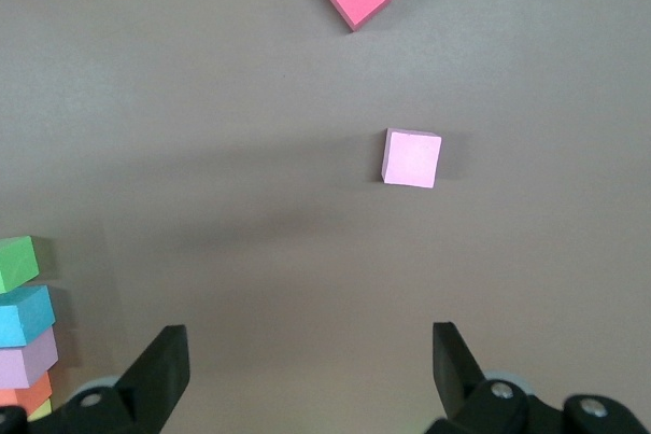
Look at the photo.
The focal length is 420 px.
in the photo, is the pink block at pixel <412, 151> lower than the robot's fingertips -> No.
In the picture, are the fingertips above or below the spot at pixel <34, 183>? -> In the picture, the fingertips are below the spot at pixel <34, 183>.
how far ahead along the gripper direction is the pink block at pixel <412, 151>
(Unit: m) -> Estimated 0.336 metres.
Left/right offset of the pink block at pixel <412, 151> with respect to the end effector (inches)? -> 3.9 inches right.
